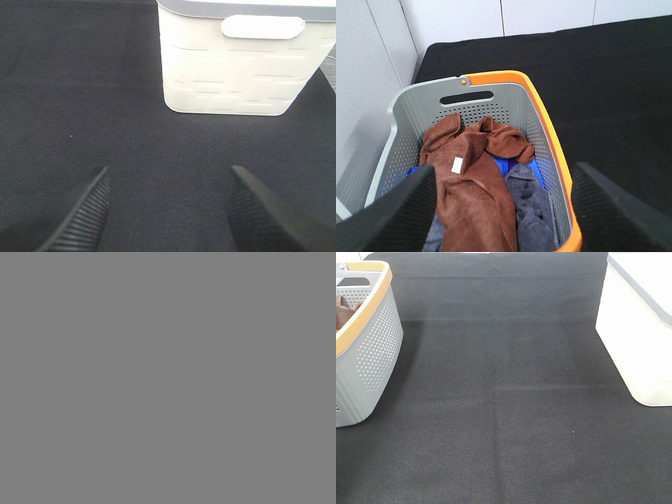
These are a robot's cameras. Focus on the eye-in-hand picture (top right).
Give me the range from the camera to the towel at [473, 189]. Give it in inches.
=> 16.3 in.
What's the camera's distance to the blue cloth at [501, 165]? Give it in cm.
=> 50.5 cm.
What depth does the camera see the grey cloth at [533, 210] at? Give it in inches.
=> 15.4 in.
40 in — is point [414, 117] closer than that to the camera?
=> Yep.
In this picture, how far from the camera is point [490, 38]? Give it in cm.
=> 115.5 cm.
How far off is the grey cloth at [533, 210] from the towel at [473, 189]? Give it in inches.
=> 3.9 in.
